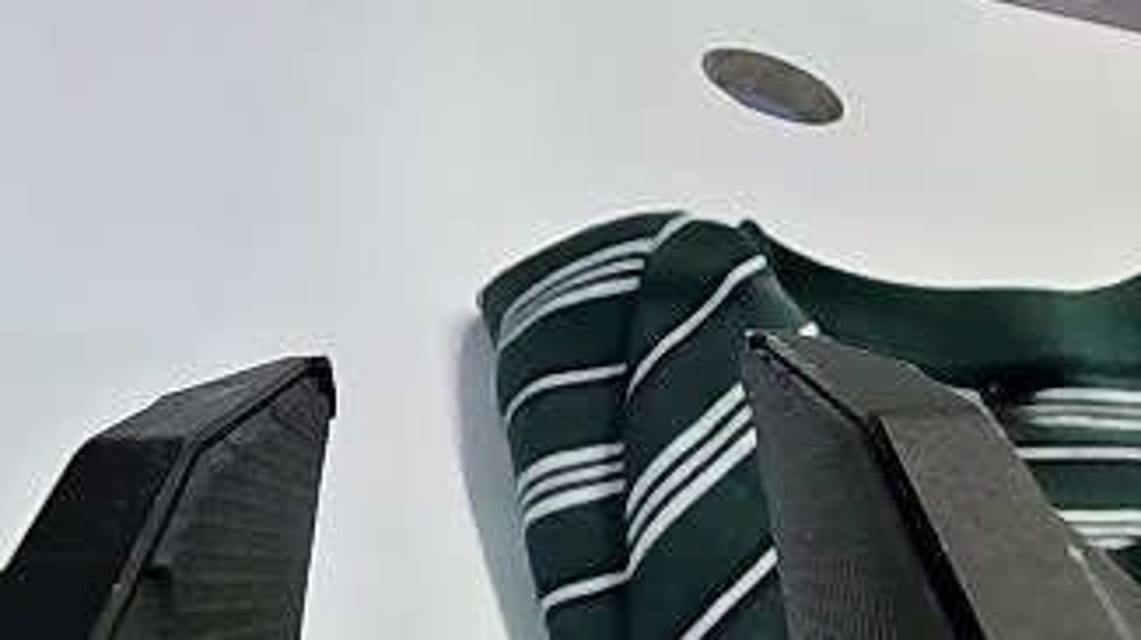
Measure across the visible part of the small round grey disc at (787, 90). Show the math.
True span ~ 5.7 cm
Opposite edges: (706, 64), (842, 109)
Apparent span = sqrt((842 - 706)**2 + (109 - 64)**2) = 143 px
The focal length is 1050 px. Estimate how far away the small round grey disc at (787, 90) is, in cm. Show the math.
Distance from the camera = focal length * true span / apparent span = 1050 * 5.7 / 143 = 41.9 cm
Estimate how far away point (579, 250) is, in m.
0.245
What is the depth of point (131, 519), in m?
0.067
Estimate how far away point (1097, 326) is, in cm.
28.2
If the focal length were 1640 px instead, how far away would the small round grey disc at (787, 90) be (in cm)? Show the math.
Distance from the camera = focal length * true span / apparent span = 1640 * 5.7 / 143 = 65.4 cm
